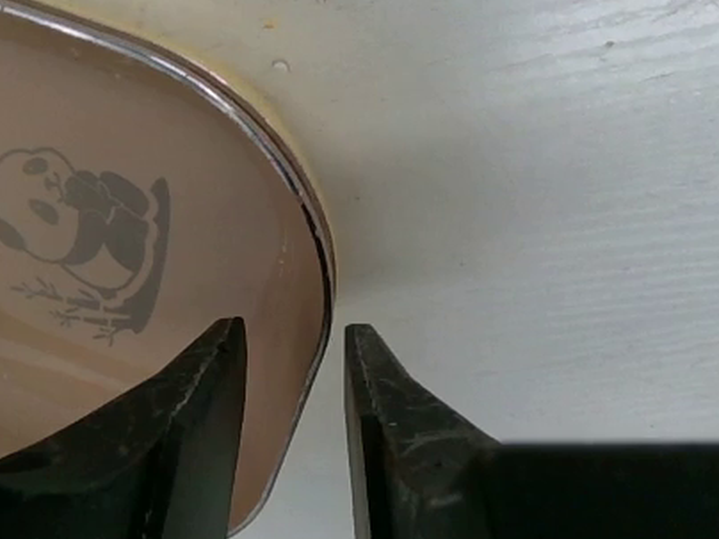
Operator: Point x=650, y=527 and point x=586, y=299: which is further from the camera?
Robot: point x=586, y=299
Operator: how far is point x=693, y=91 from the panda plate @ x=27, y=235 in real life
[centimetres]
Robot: 16
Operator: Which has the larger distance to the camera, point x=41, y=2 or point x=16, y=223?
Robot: point x=16, y=223
